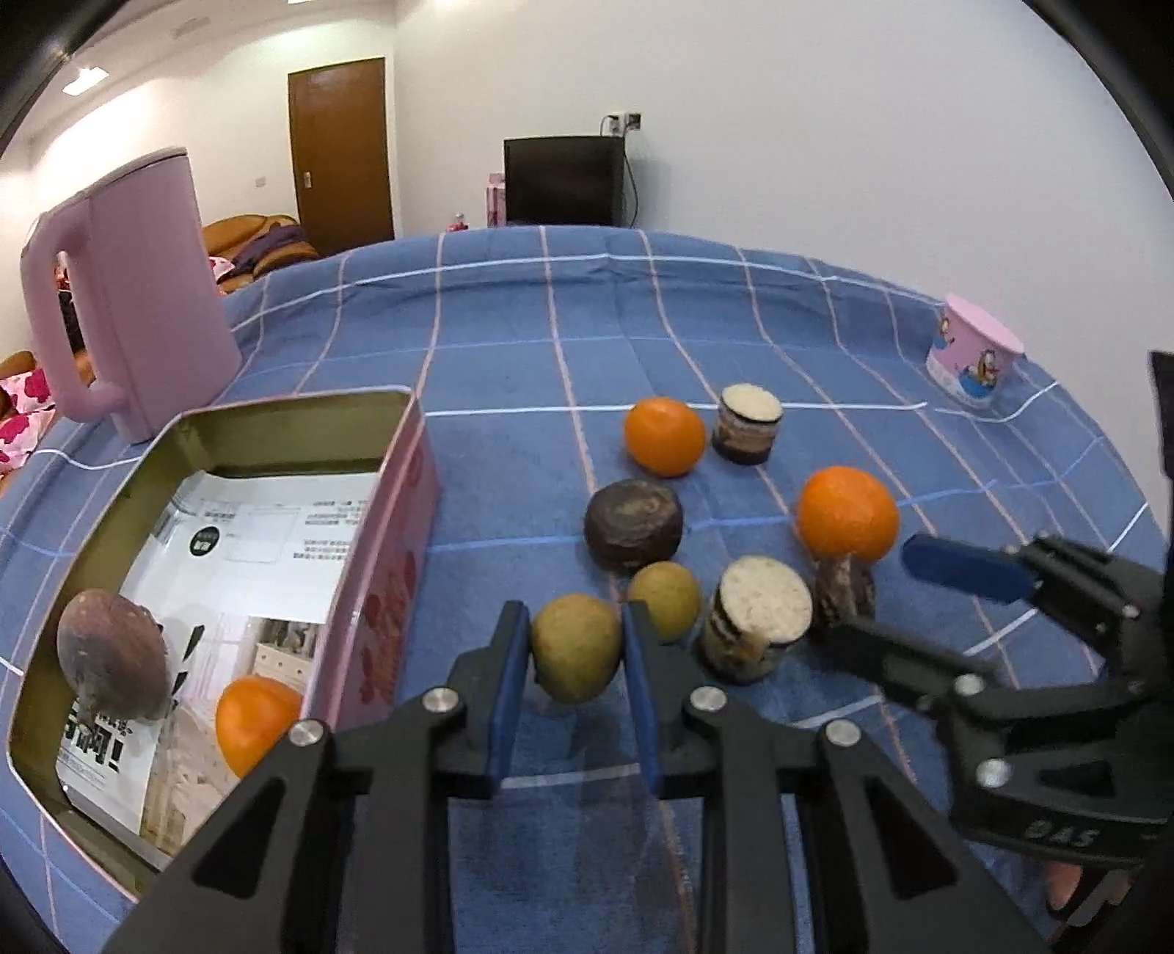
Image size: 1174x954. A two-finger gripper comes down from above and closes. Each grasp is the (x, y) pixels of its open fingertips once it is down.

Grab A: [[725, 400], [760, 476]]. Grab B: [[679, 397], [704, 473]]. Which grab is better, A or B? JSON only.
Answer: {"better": "A", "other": "slips"}

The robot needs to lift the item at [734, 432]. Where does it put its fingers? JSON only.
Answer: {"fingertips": [[694, 418], [791, 452]]}

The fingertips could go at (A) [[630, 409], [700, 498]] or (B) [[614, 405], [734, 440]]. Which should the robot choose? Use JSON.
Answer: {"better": "A", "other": "slips"}

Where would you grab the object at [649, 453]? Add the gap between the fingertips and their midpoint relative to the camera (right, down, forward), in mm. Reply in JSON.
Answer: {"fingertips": [[609, 440], [715, 459]], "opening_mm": 52, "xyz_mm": [42, -24, 208]}

